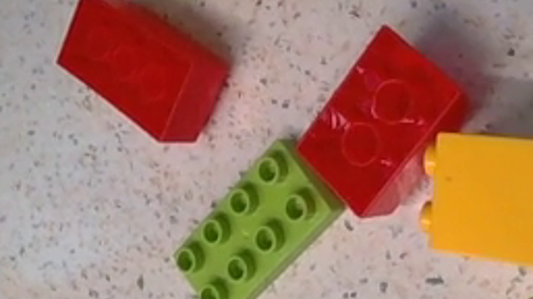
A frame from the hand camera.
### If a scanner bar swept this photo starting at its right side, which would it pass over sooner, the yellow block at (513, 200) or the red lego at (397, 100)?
the yellow block

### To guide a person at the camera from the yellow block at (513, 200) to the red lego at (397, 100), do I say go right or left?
left

